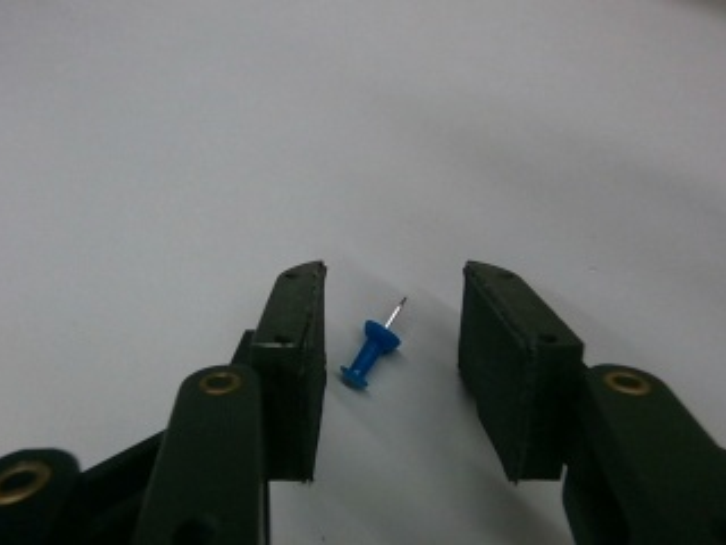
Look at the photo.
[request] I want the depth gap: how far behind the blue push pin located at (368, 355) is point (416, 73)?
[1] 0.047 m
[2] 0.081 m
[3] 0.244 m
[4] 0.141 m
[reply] [1] 0.047 m
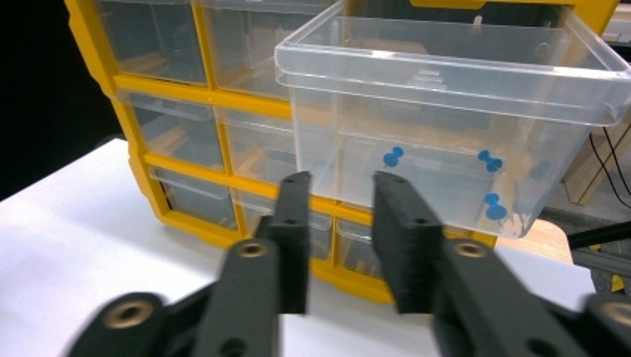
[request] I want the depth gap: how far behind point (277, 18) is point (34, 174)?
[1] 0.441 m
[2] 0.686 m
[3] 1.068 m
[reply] [3] 1.068 m
